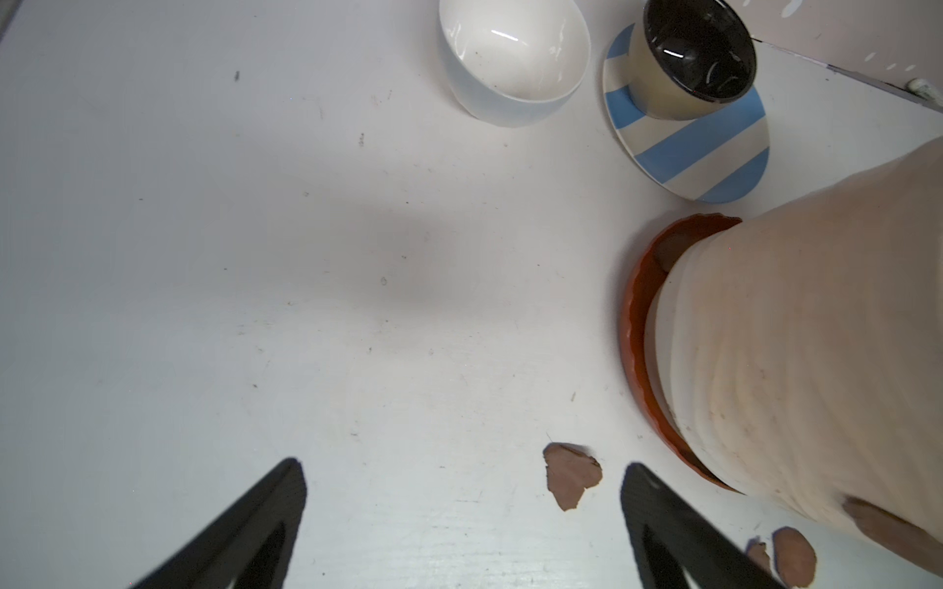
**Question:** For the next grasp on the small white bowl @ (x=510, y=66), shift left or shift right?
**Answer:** right

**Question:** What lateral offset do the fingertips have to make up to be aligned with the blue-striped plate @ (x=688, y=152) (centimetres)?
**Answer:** right by 23 cm

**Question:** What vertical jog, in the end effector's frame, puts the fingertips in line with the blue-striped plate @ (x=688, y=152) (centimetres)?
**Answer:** up by 5 cm

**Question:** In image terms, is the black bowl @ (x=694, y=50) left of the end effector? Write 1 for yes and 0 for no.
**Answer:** 0

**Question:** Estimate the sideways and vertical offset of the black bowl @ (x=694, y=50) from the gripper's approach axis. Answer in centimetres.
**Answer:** right by 22 cm and up by 13 cm

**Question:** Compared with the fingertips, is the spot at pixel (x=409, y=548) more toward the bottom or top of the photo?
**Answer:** bottom

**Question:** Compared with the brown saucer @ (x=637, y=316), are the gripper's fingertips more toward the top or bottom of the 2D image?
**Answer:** bottom

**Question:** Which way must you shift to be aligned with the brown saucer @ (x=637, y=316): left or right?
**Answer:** right

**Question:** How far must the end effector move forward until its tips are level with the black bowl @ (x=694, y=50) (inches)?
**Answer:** about 12 in

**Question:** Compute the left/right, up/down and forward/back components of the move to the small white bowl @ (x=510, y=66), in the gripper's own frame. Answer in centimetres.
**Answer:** right by 4 cm, up by 12 cm and forward by 28 cm

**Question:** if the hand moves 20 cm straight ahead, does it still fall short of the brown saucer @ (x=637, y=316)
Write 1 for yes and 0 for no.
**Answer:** 0

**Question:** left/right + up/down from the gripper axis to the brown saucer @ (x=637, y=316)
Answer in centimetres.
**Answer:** right by 14 cm and down by 5 cm

